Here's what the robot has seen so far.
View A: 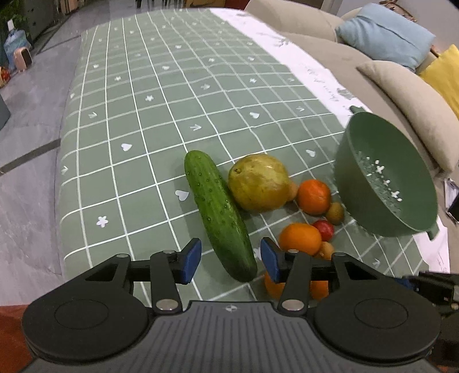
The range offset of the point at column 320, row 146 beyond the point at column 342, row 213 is 7.9 cm.
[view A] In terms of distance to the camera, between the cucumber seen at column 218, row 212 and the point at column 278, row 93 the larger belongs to the point at column 278, row 93.
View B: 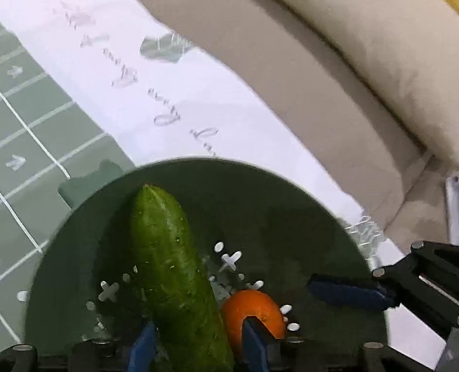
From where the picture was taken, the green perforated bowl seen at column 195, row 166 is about 19.7 cm away.
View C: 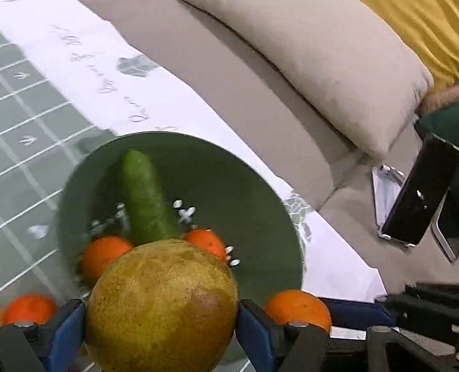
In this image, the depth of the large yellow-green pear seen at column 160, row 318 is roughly 12.2 cm.
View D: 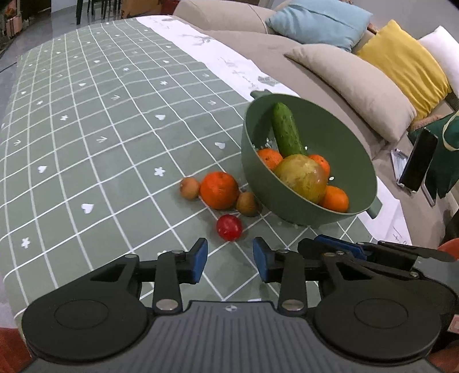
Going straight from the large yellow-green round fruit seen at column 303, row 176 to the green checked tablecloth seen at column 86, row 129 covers 30.4 cm.
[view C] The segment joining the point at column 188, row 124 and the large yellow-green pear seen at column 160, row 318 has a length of 35.9 cm.
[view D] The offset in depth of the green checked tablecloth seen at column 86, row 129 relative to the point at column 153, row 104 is -5.9 cm.
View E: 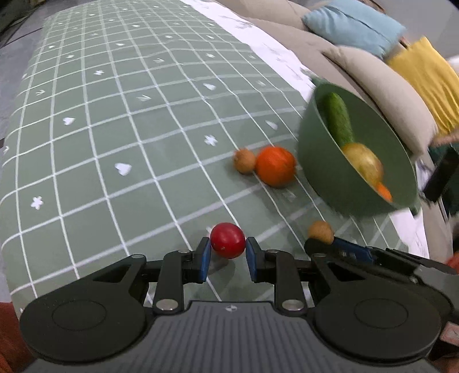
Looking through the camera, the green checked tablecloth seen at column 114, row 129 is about 20.3 cm away.
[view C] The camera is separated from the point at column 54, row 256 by 29.2 cm.
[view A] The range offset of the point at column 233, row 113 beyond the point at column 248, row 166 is 11.6 cm.
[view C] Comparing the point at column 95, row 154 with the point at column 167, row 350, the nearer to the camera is the point at column 167, row 350.
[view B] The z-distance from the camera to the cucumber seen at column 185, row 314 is 17.8 cm.
